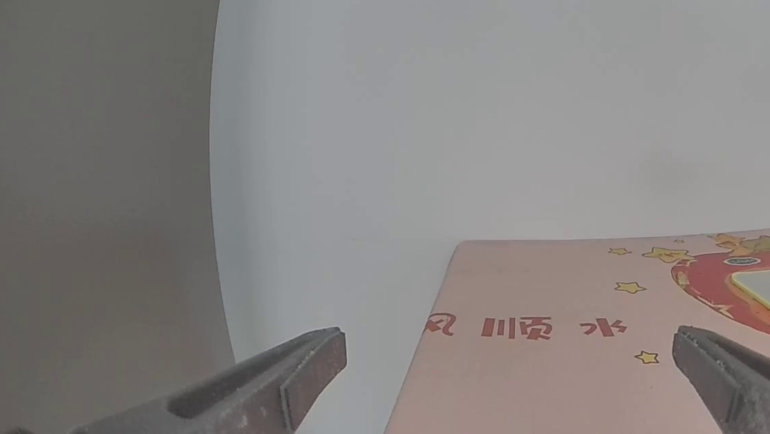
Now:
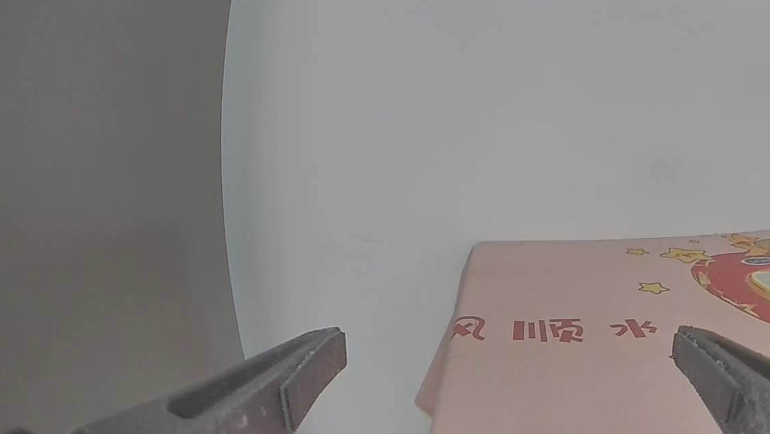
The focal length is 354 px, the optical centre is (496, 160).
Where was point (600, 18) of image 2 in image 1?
[584, 19]
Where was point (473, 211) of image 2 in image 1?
[457, 210]
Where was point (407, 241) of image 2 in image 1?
[392, 241]
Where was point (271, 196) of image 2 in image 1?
[260, 196]
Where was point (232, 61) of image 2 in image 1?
[223, 63]
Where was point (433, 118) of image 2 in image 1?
[417, 119]
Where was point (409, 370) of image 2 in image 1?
[395, 368]
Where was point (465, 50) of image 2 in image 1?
[449, 51]
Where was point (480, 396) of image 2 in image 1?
[442, 390]
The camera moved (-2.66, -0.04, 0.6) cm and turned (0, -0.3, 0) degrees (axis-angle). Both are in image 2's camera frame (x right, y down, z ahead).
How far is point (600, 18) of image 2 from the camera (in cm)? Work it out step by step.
Match in image 1: (584, 19)
Lens distortion: too large to triangulate
Depth by eye: about 63.5 cm
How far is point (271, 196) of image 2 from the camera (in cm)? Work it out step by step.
Match in image 1: (260, 196)
Lens distortion: too large to triangulate
Depth by eye: about 63.3 cm
